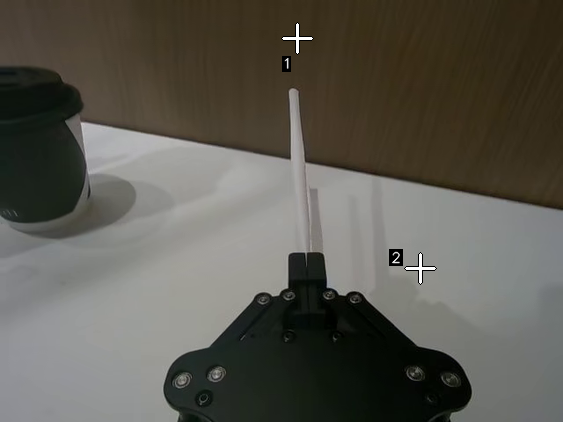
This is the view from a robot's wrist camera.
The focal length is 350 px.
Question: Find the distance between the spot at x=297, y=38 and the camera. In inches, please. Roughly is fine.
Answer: Maybe 13 inches.

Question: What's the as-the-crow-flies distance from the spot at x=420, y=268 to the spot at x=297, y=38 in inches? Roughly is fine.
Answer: Around 9 inches, point to point.

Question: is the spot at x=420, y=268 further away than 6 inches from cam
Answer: yes

